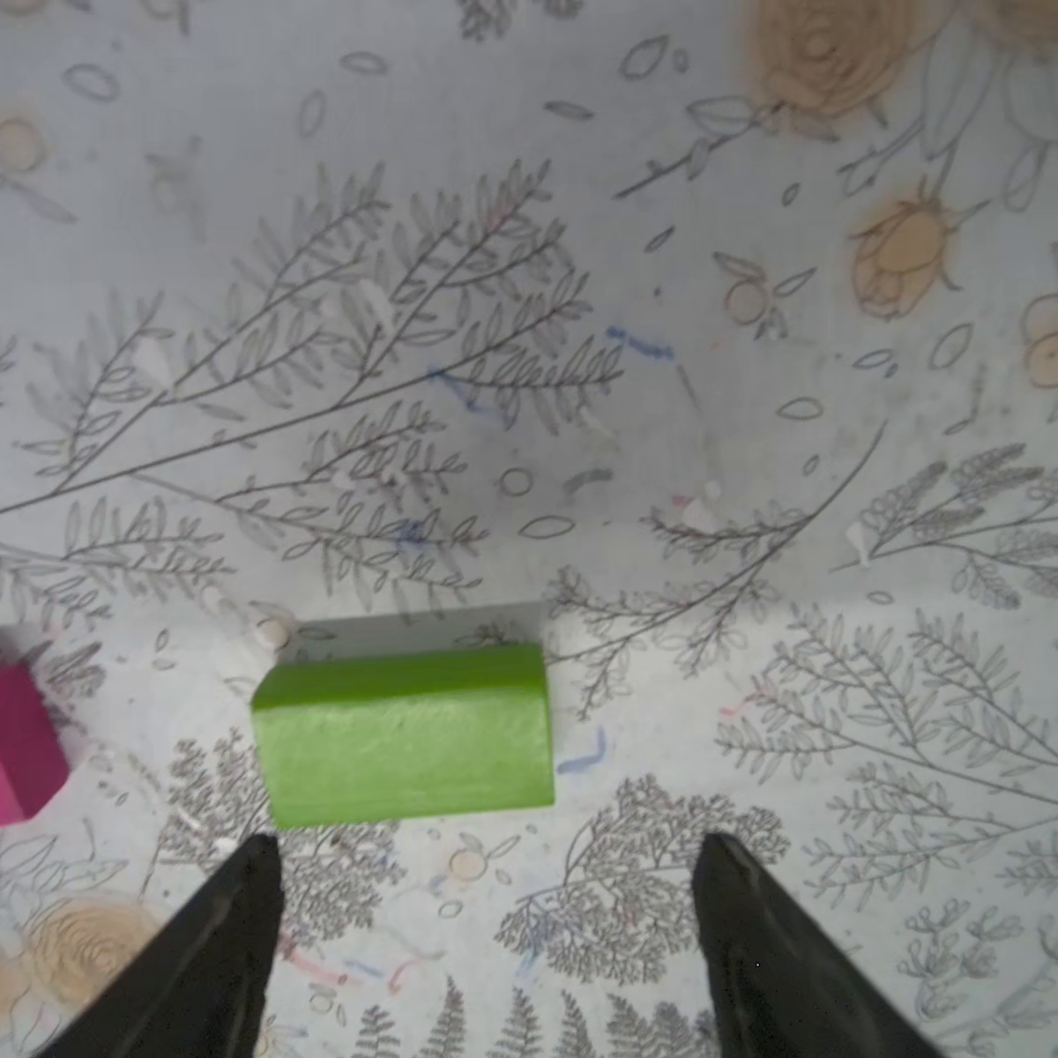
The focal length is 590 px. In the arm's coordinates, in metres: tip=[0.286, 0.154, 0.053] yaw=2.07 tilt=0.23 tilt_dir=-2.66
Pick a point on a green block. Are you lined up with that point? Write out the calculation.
Green block: at (422, 733)
Where the gripper would land: (492, 759)
Gap right in the image ~ -0.014 m
Gap up in the image ~ 0.005 m
Image right, in the arm's axes = (cos(yaw), sin(yaw)) = (cos(2.07), sin(2.07)) = (-0.479, 0.878)
Image up, in the arm's axes = (-sin(yaw), cos(yaw)) = (-0.878, -0.479)
Move = gap right * image right + gap up * image up = -0.014 * (-0.479, 0.878) + 0.005 * (-0.878, -0.479) = (0.002, -0.015) m
Goal = tip + move = (0.286, 0.154) + (0.002, -0.015) = (0.288, 0.139) m
Distance to move = sqrt(0.002**2 + (-0.015)**2) = 0.015 m
Lined up (within 0.02 m)? 0.015 < 0.02, so yes
